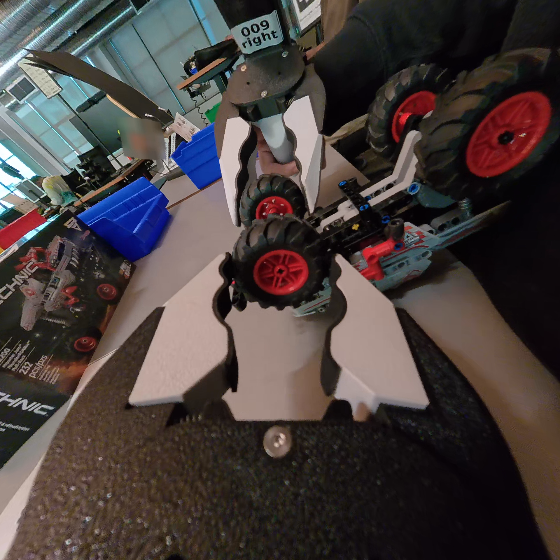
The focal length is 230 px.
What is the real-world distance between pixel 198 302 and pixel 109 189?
12.014 ft

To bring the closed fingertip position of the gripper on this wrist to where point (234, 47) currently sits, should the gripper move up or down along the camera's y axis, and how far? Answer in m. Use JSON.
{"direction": "up", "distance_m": 2.199}

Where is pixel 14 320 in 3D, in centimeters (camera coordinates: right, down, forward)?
(-29.6, 4.5, 26.2)

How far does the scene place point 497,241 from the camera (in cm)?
15.4

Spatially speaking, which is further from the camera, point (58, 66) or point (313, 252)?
point (58, 66)

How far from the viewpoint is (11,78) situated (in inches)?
178.30

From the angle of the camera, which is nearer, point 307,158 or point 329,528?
point 329,528

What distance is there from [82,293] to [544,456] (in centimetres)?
48.0

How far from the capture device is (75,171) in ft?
13.071

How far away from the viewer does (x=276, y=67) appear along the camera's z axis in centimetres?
20.9

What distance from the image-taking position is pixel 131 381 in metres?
0.065

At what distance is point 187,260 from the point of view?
1.296ft

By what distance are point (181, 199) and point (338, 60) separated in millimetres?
550

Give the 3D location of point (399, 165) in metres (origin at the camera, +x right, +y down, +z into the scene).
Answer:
(0.074, -0.071, 0.146)

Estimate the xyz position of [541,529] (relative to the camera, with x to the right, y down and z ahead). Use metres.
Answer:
(0.104, 0.099, 0.093)

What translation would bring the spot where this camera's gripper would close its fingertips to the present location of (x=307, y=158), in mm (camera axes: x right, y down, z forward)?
(22, -83, 35)

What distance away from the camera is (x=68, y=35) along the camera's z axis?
14.039 feet

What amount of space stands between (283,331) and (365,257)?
101 mm

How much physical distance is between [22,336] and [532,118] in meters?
0.444

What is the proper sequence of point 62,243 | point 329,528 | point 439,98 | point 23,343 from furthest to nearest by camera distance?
point 62,243 > point 23,343 > point 439,98 > point 329,528

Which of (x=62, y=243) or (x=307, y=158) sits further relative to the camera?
(x=62, y=243)

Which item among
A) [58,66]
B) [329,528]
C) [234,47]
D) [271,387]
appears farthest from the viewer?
[234,47]

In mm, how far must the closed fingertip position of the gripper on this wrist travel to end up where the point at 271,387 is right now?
102

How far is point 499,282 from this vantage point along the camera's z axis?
151mm

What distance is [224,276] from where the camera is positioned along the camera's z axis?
0.113m

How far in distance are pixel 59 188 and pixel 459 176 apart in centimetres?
531.1

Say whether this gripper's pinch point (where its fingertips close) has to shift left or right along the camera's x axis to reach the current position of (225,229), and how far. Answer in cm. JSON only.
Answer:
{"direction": "left", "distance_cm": 9.5}
